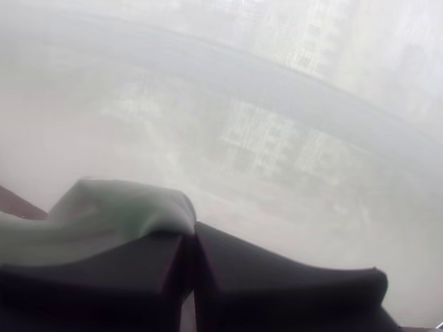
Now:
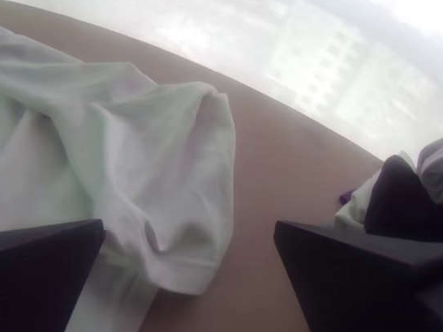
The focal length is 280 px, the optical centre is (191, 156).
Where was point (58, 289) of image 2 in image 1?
on the gripper
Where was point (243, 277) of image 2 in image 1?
out of view
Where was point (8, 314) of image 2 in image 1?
on the gripper
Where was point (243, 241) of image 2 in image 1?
out of view
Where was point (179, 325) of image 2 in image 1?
out of view
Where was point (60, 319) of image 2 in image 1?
on the gripper
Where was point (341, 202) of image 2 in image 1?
out of view
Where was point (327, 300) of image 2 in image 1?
on the gripper
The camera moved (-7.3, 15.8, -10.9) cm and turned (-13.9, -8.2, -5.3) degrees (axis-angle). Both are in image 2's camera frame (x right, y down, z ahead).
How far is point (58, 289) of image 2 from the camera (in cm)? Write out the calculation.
Same point in image 1: it moves with the camera, so can't triangulate
Estimated depth ≈ 7.0 cm
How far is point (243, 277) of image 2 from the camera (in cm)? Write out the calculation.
Same point in image 1: out of view, so can't triangulate
Estimated depth ≈ 22.0 cm
